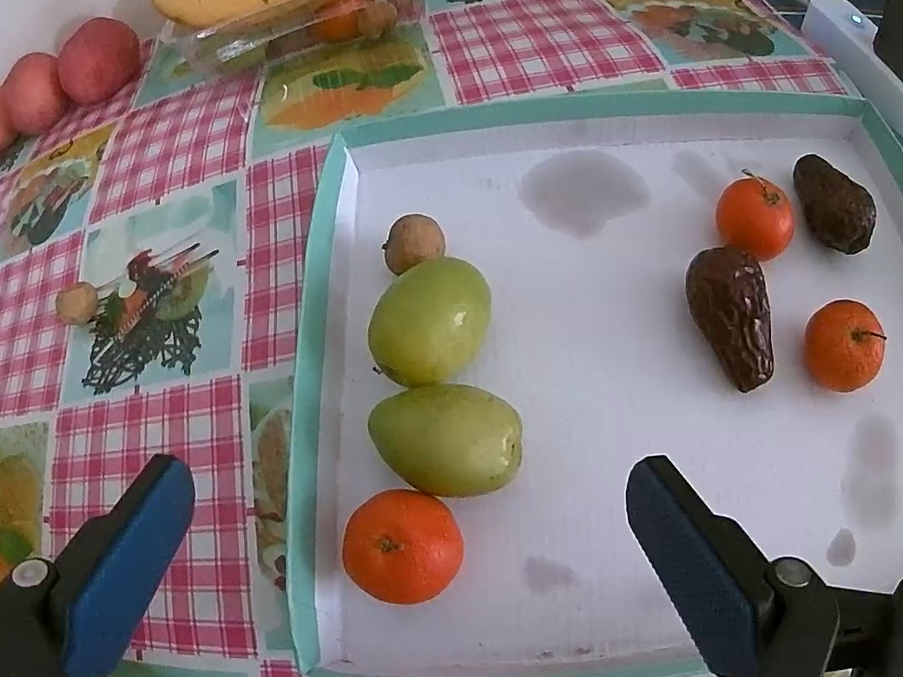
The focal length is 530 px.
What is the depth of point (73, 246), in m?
0.306
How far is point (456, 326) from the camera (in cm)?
18.5
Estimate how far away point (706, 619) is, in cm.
6.6
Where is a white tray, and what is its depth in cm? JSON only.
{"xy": [604, 365], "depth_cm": 19.8}
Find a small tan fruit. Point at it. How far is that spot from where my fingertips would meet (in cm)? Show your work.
Where the fingertips would meet: pixel (411, 457), depth ≈ 12.9 cm
Small tan fruit: pixel (416, 240), depth ≈ 21.5 cm
Forward = object depth − fingertip depth = 21.5 − 12.9 = 8.6 cm
Right of the fingertips ≈ 0.3 cm
Down from the fingertips ≈ -6.5 cm
Total distance = √(forward² + right² + down²) = √(8.6² + 0.3² + (-6.5)²) = 10.8 cm
